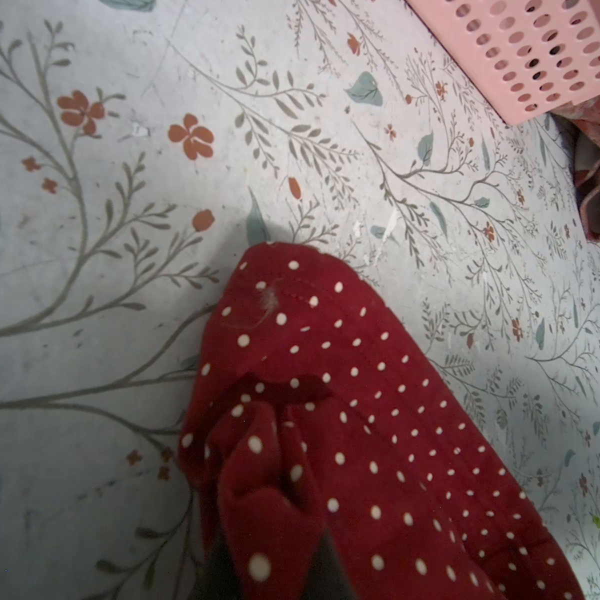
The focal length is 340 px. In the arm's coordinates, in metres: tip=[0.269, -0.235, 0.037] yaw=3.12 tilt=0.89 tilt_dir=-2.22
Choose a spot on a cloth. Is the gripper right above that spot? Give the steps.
Cloth: at (333, 440)
Where the gripper would land: (228, 472)
Error right in the picture ≈ 0.026 m
Error up in the picture ≈ 0.011 m
Picture right, in the arm's axes = (cos(yaw), sin(yaw)) = (cos(3.12), sin(3.12)) = (-1.000, 0.022)
Picture up, in the arm's axes = (-sin(yaw), cos(yaw)) = (-0.022, -1.000)
Move = error right × picture right + error up × picture up = 0.026 × (-1.000, 0.022) + 0.011 × (-0.022, -1.000) = (-0.026, -0.010) m
New position = tip + move = (0.269, -0.235) + (-0.026, -0.010) = (0.243, -0.245) m
Length of the move = √((-0.026)² + (-0.010)²) = 0.028 m
Lined up (within 0.02 m)? 0.028 ≥ 0.02, so no
